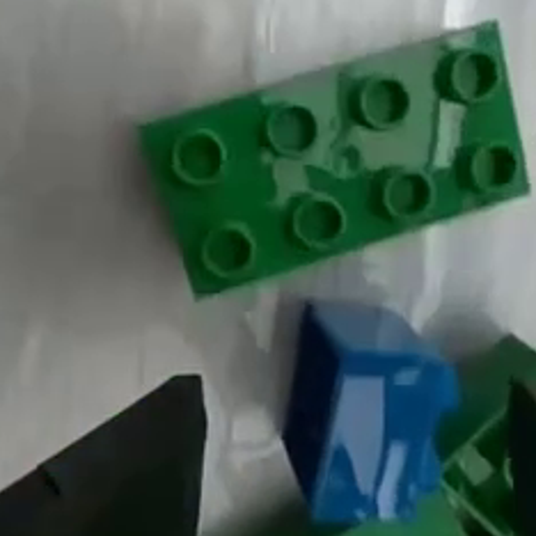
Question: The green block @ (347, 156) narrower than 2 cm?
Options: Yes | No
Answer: No

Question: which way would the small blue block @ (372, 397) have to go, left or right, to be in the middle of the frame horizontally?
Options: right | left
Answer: left

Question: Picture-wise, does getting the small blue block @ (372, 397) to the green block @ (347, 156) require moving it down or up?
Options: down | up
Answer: up

